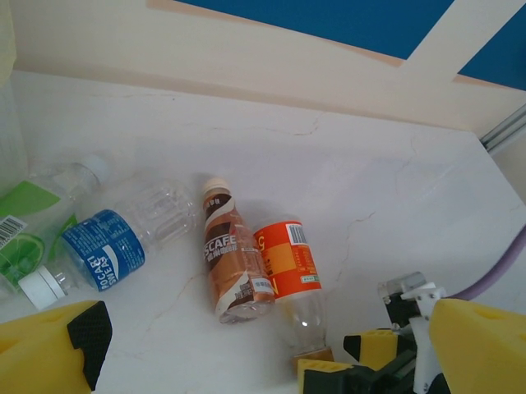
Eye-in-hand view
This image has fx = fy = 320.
1. Any idea how wide the brown-labelled bottle near (228, 255) is?
(A) 25 millimetres
(B) 53 millimetres
(C) 36 millimetres
(D) 77 millimetres
(B) 53 millimetres
2. Need the brown-labelled bottle near (228, 255)'s length.
(A) 359 millimetres
(B) 167 millimetres
(B) 167 millimetres
3. Taking depth into account, what's the distance between the green-labelled bottle near (20, 226) and the blue-labelled bottle near (105, 255)?
(A) 71 millimetres
(B) 20 millimetres
(C) 47 millimetres
(D) 31 millimetres
(A) 71 millimetres
